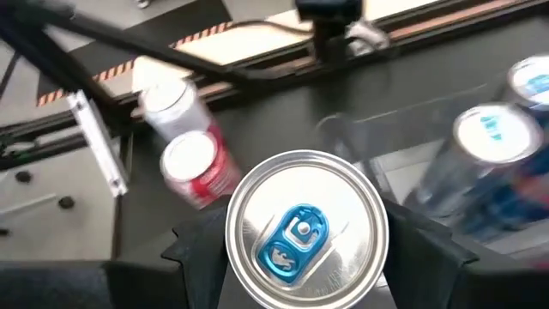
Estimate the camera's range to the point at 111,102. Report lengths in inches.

16 in

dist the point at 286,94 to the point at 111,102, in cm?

27 cm

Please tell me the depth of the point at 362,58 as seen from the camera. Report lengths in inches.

18 in

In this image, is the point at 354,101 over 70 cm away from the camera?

no

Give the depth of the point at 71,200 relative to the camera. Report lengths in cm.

144 cm

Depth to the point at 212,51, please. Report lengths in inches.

20 in

